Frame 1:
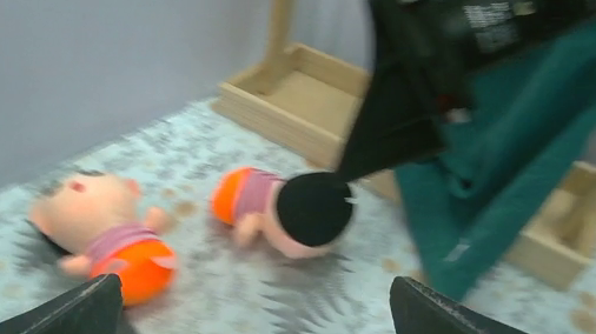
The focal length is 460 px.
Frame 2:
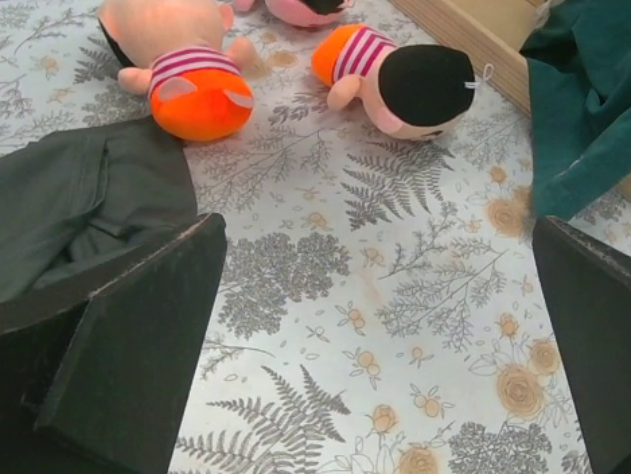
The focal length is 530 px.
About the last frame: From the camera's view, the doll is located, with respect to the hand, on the left.
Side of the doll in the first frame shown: left.
